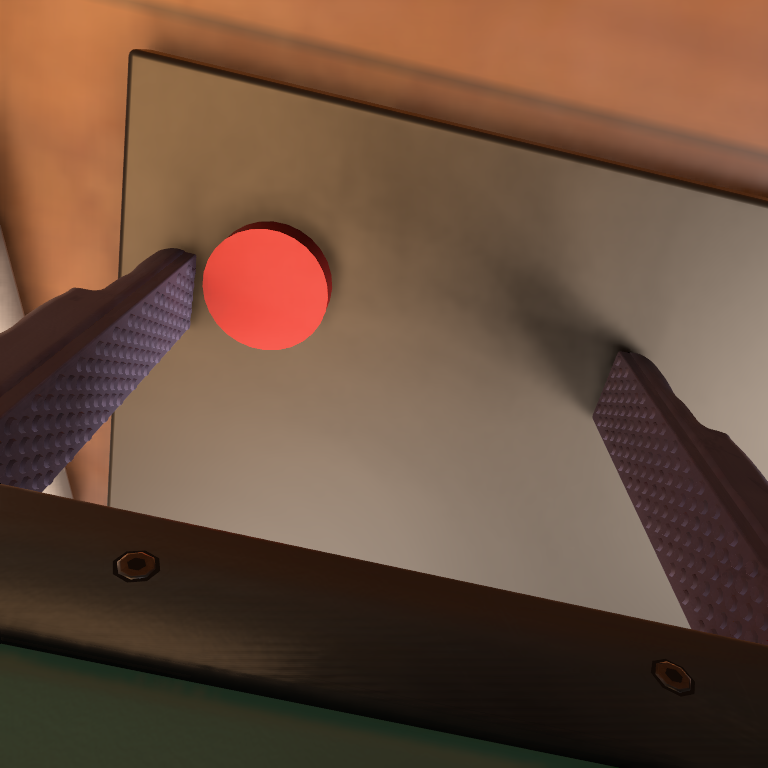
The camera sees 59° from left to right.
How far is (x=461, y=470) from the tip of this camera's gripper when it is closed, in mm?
51

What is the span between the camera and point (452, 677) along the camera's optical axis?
6.7 cm

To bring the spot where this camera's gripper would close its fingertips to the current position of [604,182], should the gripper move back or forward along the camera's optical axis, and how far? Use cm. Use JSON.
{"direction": "back", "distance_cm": 2.3}

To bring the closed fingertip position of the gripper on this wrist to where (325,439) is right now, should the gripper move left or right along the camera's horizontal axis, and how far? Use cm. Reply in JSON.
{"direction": "left", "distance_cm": 2.5}

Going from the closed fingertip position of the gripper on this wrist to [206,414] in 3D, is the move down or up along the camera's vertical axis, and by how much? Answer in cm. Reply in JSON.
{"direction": "down", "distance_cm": 2.4}

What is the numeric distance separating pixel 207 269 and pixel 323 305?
34mm

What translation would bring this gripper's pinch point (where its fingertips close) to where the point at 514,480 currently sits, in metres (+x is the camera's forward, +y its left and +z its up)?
(0.020, -0.038, -0.046)

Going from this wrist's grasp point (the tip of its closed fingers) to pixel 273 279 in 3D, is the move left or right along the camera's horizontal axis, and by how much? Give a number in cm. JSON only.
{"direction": "left", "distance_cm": 3.7}

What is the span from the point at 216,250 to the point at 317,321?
34 mm

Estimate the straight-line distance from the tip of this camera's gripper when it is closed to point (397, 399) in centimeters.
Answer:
2.1

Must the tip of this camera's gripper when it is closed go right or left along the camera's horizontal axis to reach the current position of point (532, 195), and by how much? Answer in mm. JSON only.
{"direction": "right", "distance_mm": 36}

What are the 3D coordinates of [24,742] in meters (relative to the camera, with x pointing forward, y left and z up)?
(0.051, 0.027, -0.027)

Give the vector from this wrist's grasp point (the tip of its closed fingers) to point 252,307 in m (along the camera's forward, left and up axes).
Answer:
(-0.012, 0.043, 0.008)

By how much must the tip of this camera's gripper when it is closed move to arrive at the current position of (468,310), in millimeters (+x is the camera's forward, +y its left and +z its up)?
(-5, -20, 8)

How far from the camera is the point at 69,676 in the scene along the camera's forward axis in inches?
2.26

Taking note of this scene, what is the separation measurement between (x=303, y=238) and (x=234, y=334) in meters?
0.035

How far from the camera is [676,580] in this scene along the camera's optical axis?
0.144 meters

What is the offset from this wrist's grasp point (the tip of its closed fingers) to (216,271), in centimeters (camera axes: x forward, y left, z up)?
(-1.6, 5.3, 1.8)

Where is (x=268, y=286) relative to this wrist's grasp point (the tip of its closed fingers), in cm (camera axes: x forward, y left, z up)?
(-1.5, 3.8, 1.4)

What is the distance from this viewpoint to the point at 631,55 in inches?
7.23
